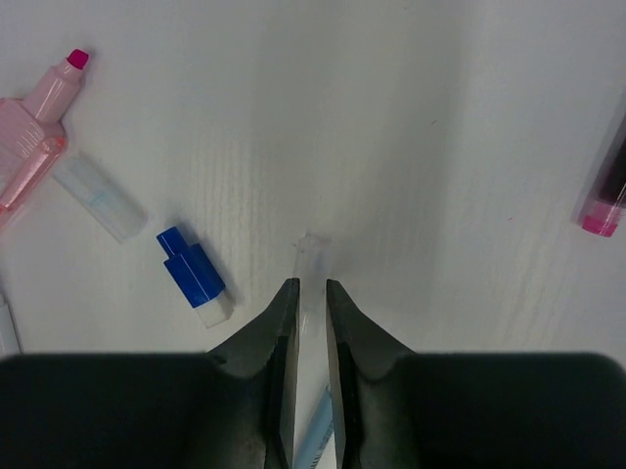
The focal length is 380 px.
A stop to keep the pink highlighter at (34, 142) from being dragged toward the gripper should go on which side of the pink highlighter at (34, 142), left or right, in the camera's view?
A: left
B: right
B
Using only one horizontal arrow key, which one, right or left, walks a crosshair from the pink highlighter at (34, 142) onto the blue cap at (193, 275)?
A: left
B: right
B
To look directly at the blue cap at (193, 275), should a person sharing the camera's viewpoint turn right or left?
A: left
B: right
A
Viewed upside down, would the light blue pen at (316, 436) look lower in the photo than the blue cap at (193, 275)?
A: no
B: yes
A
